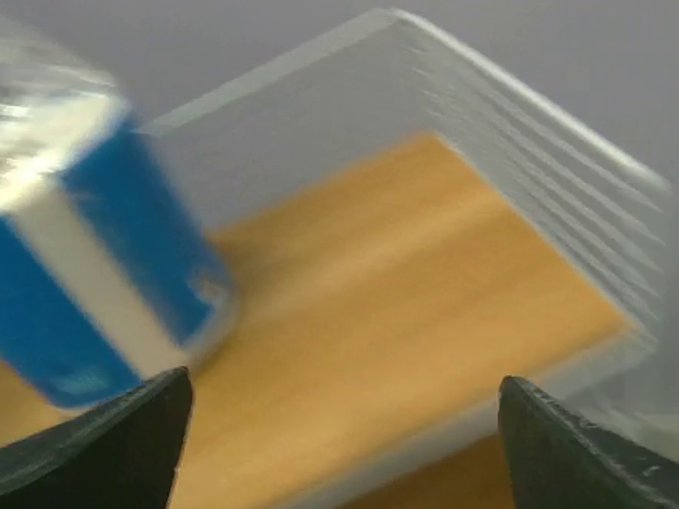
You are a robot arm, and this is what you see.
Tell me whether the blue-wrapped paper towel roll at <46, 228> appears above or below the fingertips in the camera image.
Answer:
above
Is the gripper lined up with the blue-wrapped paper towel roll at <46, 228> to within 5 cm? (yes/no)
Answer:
no
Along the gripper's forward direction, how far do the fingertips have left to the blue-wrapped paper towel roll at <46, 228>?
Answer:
68 mm
